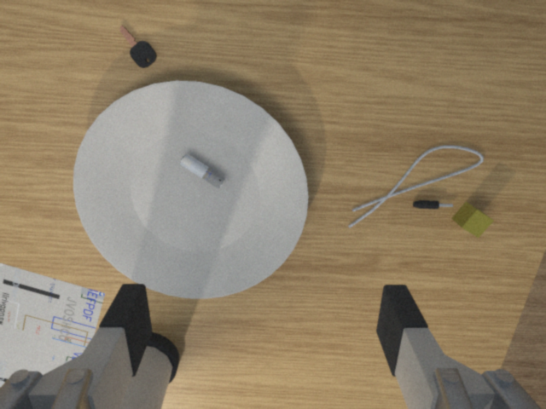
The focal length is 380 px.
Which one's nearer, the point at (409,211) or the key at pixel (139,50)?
The key at pixel (139,50).

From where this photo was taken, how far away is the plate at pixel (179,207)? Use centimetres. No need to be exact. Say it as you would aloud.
Forty-four centimetres.

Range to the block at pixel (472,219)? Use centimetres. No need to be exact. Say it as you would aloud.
Forty-three centimetres.

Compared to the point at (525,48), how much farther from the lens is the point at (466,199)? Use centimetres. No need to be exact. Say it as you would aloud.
Six centimetres.

